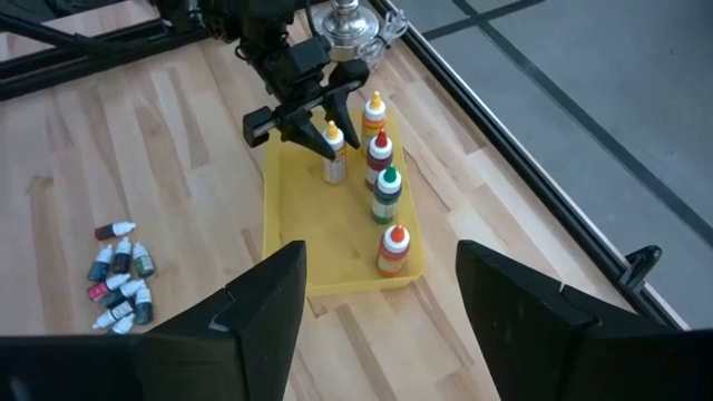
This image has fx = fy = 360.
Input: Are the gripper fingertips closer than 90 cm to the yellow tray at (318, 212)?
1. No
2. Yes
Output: 2. Yes
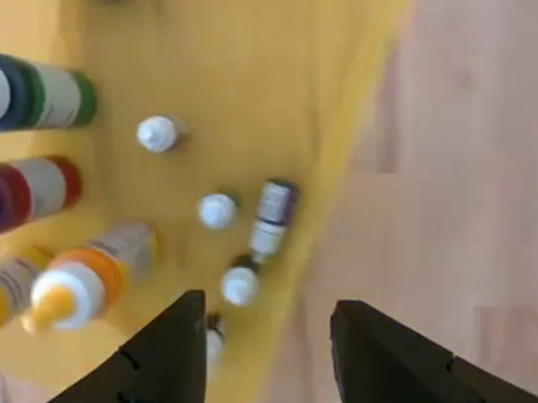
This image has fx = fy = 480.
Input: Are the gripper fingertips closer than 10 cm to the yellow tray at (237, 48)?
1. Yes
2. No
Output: 2. No
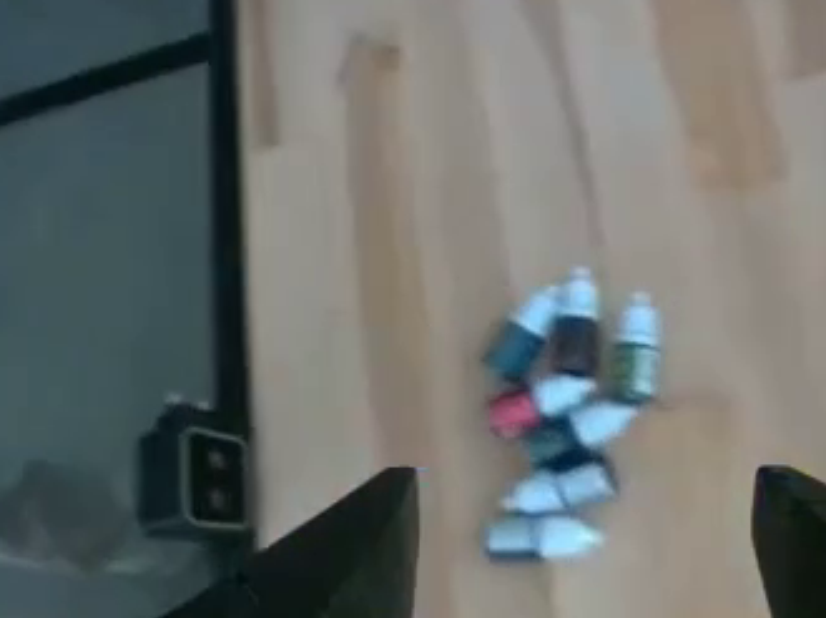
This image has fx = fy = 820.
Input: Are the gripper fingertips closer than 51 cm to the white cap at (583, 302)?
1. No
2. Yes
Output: 2. Yes
